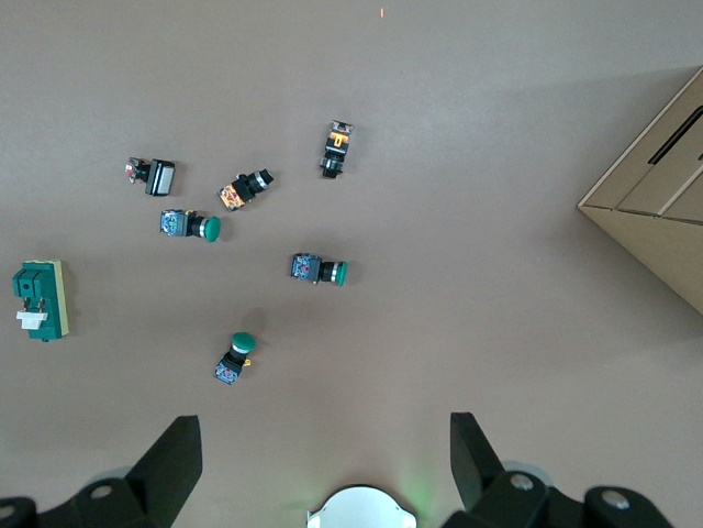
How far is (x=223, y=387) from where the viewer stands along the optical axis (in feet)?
2.285

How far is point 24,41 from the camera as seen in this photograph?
587mm

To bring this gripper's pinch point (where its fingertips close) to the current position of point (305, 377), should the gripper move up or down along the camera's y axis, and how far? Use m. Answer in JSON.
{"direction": "down", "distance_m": 0.122}

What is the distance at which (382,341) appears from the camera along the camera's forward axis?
673mm

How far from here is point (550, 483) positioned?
72.3 cm

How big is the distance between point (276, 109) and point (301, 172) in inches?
3.67

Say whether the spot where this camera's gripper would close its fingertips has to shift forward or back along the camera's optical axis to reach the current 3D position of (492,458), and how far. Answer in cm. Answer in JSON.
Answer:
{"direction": "back", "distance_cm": 4.7}

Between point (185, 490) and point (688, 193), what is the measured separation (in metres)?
0.517

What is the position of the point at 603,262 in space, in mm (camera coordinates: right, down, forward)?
(377, -5, 637)

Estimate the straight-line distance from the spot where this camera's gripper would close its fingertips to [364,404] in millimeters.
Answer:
560

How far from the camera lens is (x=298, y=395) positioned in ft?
2.285

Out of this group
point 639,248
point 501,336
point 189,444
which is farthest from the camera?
point 501,336

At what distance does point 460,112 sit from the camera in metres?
0.595

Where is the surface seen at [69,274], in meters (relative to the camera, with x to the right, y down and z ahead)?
(-0.445, 0.014, 0.660)

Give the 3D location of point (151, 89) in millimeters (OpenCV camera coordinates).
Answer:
(-288, -249, 597)

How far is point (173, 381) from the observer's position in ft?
2.283

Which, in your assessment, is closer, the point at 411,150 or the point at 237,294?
the point at 411,150

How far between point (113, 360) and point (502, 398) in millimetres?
638

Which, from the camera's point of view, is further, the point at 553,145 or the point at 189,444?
the point at 553,145

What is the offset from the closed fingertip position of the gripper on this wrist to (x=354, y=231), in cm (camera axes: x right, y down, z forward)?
(1.1, -11.1, 47.2)

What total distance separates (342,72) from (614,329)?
1.858 feet

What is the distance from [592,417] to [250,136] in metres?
0.699

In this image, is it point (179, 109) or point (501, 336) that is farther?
point (501, 336)

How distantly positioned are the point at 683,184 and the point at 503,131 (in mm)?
231

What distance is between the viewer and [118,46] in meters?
0.586

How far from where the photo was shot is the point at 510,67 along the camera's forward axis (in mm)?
581

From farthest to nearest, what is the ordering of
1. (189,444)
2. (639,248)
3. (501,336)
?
(501,336)
(639,248)
(189,444)
